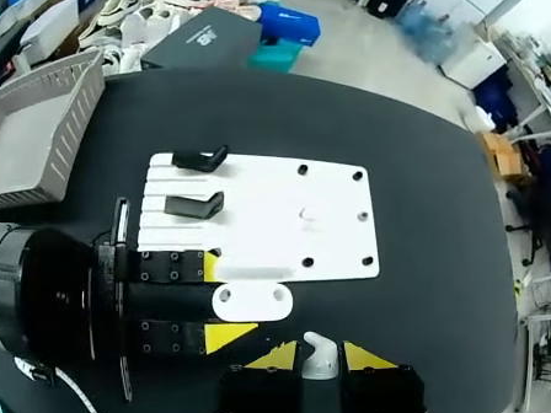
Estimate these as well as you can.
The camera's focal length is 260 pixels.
[request] Let me know the depth of the surface at column 530, row 321. I need it in inches. Digits only.
[reply] 45.0
[request] How far back from the lens is the black table @ column 439, row 245? I need it in inches. Digits only.
[reply] 13.9
[request] How far back is the surface at column 498, row 87 relative to the open white earbud case @ column 260, row 298, as seen by the camera? I need it in inches. Digits only.
[reply] 63.5
